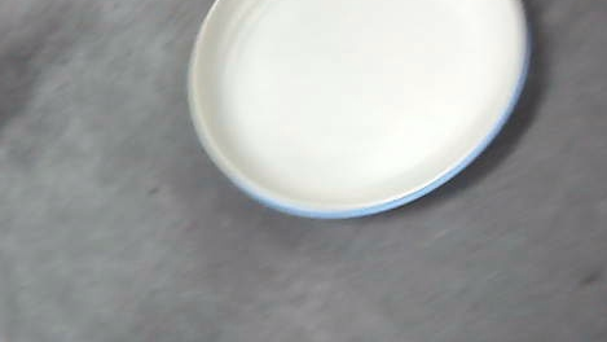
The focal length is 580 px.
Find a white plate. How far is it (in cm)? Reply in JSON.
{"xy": [357, 64], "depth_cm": 38.7}
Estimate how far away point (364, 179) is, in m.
0.356
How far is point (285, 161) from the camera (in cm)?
37.8
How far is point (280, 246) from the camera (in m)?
0.370
